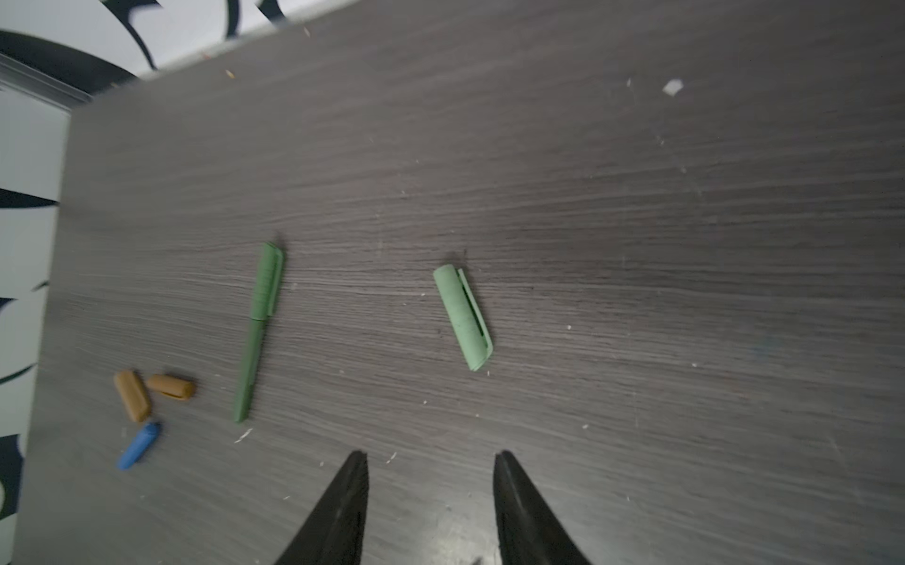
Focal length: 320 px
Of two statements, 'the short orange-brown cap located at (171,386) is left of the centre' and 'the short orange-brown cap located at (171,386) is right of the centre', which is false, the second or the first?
the second
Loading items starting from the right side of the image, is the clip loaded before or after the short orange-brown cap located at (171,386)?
before
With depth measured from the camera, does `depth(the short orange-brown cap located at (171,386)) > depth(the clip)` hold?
yes
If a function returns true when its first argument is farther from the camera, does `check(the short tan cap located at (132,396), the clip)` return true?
yes
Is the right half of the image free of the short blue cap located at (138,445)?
yes
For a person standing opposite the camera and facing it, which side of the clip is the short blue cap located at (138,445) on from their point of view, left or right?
right
